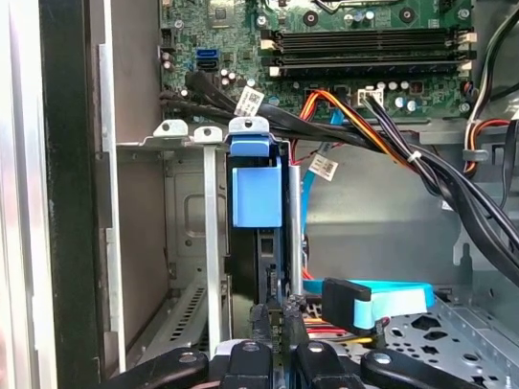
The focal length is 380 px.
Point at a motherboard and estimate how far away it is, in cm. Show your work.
Position in the image: (355, 19)
Edge pixels: (162, 28), (471, 28)
Span in the image = 471 - 162 = 309 px
Physical span ~ 23.8 cm
Distance = focal length * physical span / span in the image = 380 * 23.8 / 309 = 29.3 cm
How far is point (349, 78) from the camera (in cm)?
29.3
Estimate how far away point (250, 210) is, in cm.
16.5
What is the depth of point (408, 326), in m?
0.270
